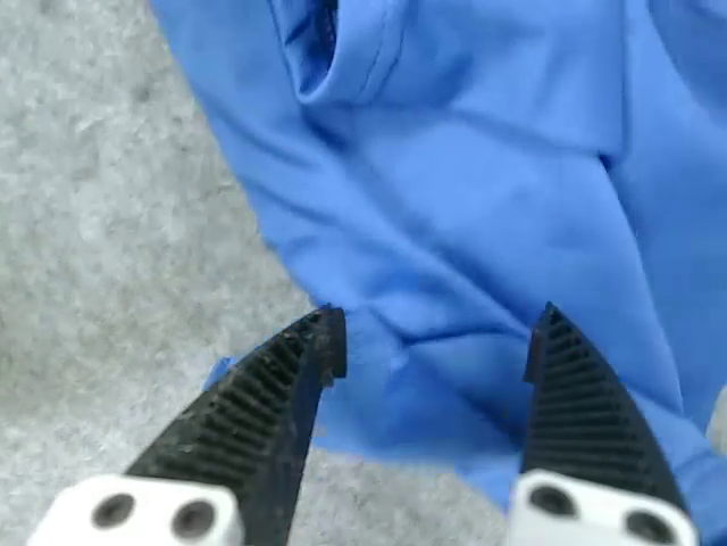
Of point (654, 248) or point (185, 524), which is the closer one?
point (185, 524)

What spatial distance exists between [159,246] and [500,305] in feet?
0.407

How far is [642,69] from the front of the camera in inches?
5.97

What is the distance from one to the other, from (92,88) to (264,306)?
95 mm

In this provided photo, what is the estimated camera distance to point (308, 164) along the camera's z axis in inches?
6.60

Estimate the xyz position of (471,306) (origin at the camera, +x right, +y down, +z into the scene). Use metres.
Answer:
(0.038, 0.014, 0.171)

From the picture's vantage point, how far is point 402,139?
164mm

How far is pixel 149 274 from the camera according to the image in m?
0.196

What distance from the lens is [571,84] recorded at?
5.96 inches

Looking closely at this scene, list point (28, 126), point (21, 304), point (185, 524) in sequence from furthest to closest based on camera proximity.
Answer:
point (21, 304) → point (28, 126) → point (185, 524)

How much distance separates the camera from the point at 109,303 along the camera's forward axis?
0.201 metres

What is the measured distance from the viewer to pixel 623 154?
0.157 metres

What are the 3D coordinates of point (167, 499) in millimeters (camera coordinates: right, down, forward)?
(-28, 34, 75)

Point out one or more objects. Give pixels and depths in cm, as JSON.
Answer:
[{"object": "crumpled blue shirt", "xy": [477, 171], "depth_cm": 16.2}]

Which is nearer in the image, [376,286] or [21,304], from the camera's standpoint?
[376,286]

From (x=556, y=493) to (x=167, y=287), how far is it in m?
0.161

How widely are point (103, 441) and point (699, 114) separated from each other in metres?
0.256

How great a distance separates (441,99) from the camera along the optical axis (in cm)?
15.9
